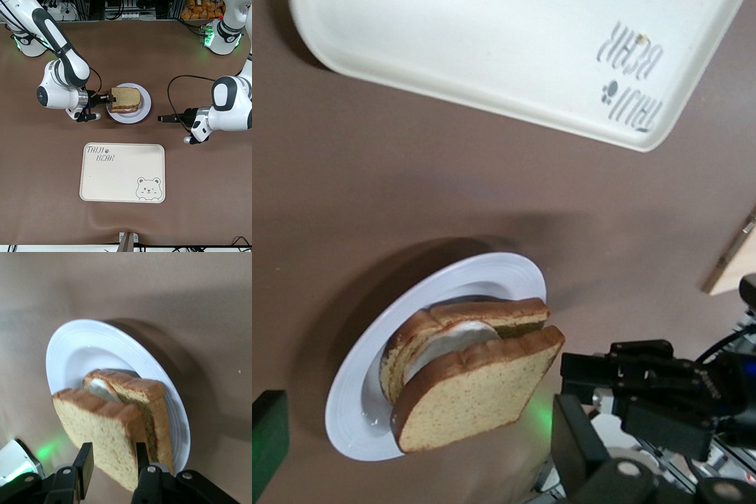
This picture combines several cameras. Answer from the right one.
Query: Q: how far are the fingertips from the plate at x=352, y=419? Reply in plain English.
Result: 7.9 inches.
